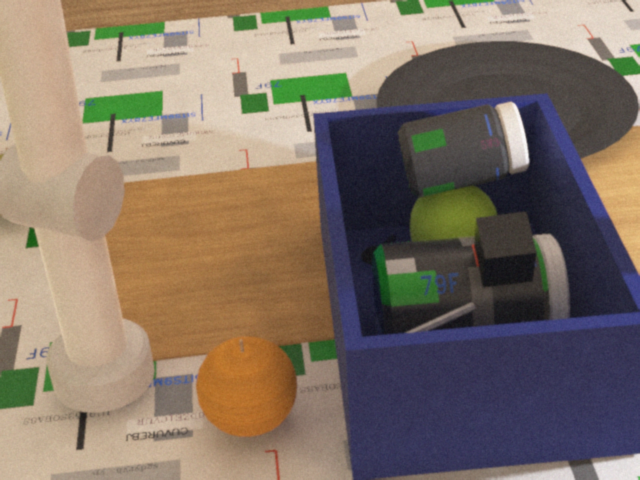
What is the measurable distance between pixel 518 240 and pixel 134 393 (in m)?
0.305

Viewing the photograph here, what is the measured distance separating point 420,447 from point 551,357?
11.0cm

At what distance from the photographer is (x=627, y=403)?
2.361 ft

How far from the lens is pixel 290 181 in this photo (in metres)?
1.053

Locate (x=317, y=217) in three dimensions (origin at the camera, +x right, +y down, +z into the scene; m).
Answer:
(-0.002, -0.021, 1.001)

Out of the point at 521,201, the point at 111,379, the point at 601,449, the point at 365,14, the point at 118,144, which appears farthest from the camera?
the point at 365,14

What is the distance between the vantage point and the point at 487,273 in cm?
76.3

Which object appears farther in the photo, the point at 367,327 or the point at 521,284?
the point at 367,327

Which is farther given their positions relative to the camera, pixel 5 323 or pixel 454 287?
pixel 5 323

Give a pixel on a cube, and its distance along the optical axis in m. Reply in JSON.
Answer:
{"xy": [505, 249], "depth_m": 0.751}

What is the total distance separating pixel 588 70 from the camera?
117.4cm

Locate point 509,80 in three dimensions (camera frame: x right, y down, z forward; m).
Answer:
(0.207, -0.174, 1.184)

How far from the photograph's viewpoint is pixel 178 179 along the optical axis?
3.499 feet

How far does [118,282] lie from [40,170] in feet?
0.825

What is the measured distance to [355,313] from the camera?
702mm

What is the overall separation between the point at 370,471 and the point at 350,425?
4.8cm

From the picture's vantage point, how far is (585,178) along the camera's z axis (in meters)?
0.814

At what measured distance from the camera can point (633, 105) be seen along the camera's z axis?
3.620 ft
